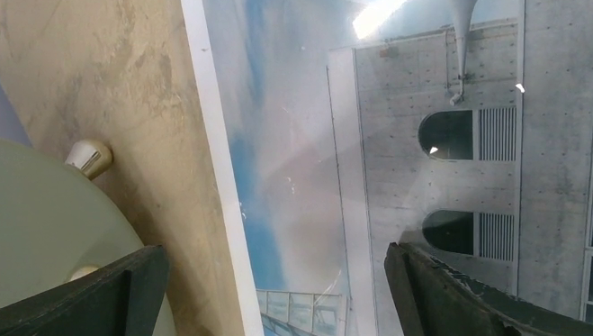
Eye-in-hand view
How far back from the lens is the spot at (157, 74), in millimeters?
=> 215mm
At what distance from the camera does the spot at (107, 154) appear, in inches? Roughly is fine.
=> 10in
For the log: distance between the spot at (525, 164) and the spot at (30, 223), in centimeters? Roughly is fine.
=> 23cm
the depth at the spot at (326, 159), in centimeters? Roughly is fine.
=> 16cm
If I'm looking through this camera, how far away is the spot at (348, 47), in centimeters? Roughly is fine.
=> 14cm
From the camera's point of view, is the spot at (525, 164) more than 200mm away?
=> no
